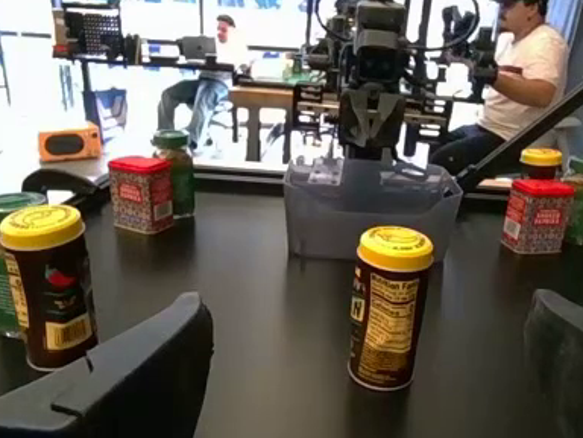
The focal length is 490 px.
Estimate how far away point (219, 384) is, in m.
0.36
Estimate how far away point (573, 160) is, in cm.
66.5
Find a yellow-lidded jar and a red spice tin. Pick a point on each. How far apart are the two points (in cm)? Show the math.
Yellow-lidded jar: pixel (395, 251), depth ≈ 33.6 cm
Red spice tin: pixel (536, 218), depth ≈ 59.5 cm
Gap in the image plane ≈ 21.2 cm
Depth gap = 59.5 - 33.6 = 25.9 cm
Straight-line distance = sqrt(gap in the image plane^2 + depth gap^2) = sqrt(21.2^2 + 25.9^2) = 33.5 cm
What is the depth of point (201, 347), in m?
0.10
